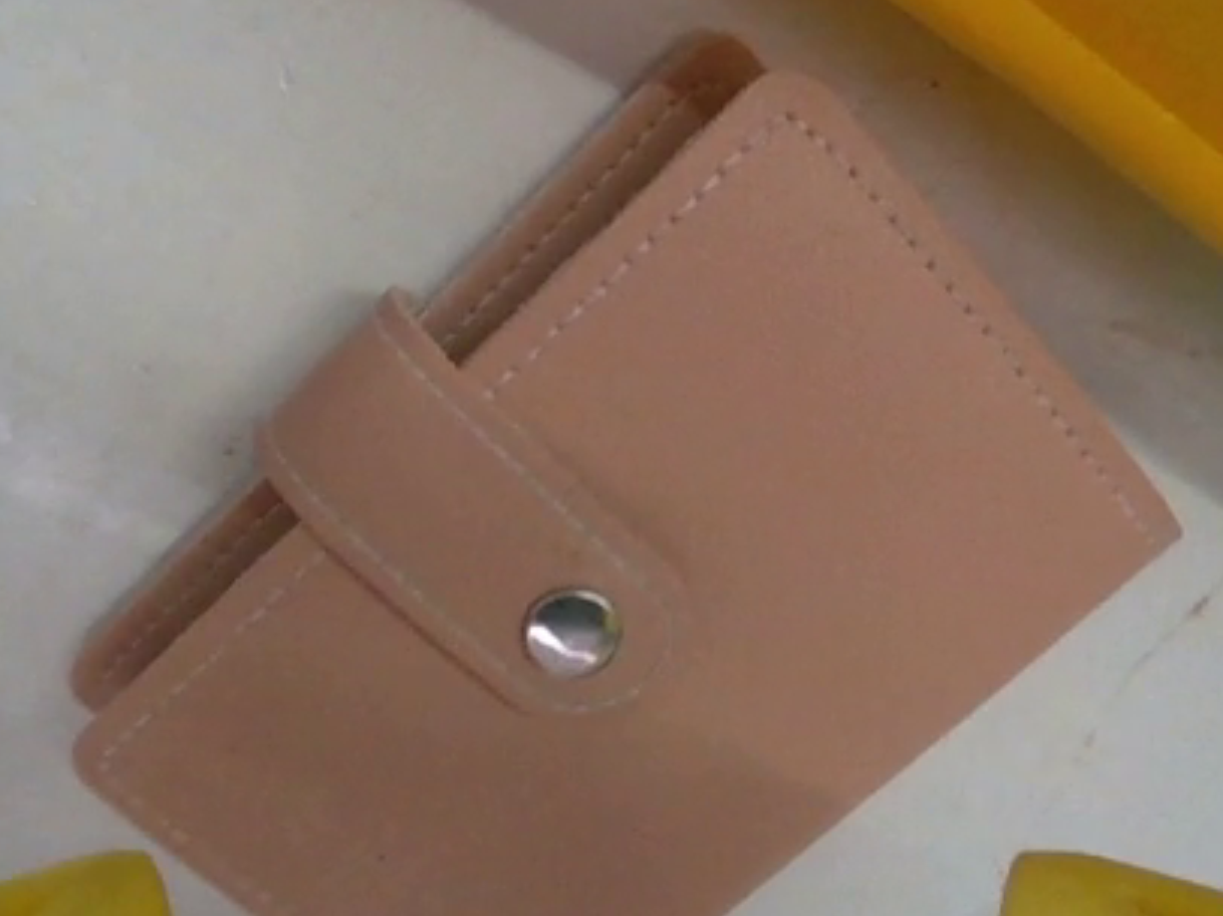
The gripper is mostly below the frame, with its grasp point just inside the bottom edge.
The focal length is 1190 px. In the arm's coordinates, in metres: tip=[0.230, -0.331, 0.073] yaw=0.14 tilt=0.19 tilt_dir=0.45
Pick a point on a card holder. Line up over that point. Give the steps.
Card holder: at (634, 628)
Going straight down, the gripper lands at: (504, 663)
Offset right in the image ≈ 0.014 m
Offset up in the image ≈ 0.003 m
Image right, in the arm's axes = (cos(yaw), sin(yaw)) = (cos(0.14), sin(0.14)) = (0.990, 0.140)
Image up, in the arm's axes = (-sin(yaw), cos(yaw)) = (-0.140, 0.990)
Move = offset right × image right + offset up × image up = 0.014 × (0.990, 0.140) + 0.003 × (-0.140, 0.990) = (0.013, 0.005) m
New position = tip + move = (0.230, -0.331) + (0.013, 0.005) = (0.243, -0.326) m
Length of the move = √(0.013² + 0.005²) = 0.014 m
Lined up before moving (within 0.02 m)? 0.014 < 0.02, so yes
